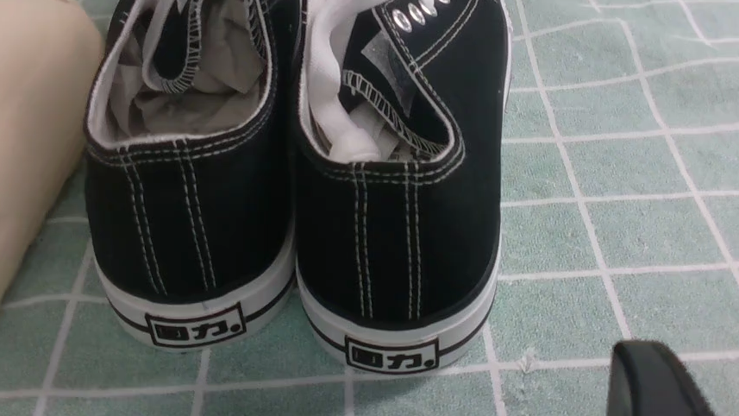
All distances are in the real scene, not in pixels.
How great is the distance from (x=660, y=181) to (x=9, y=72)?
0.852ft

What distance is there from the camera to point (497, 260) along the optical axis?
288 mm

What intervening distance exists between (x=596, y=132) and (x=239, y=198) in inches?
7.03

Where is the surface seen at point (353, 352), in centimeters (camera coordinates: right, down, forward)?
(-0.5, 4.6, 24.8)

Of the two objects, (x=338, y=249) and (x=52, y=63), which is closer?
(x=338, y=249)

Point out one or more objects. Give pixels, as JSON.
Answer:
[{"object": "sneakers", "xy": [292, 195]}]

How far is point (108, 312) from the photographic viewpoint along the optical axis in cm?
27.8

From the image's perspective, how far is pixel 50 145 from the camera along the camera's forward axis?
12.29 inches

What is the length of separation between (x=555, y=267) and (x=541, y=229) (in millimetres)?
20

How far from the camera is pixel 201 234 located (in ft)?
0.772

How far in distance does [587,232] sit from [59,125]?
0.214 metres

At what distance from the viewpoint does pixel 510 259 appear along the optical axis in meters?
0.292

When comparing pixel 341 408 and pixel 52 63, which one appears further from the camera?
pixel 52 63

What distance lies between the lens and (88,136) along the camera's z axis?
0.228 metres

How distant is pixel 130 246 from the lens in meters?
0.235

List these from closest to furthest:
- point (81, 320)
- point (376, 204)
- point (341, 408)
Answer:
point (376, 204), point (341, 408), point (81, 320)

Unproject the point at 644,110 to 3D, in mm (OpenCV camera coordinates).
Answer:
(126, -44, 353)

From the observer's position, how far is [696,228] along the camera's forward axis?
30.1 cm
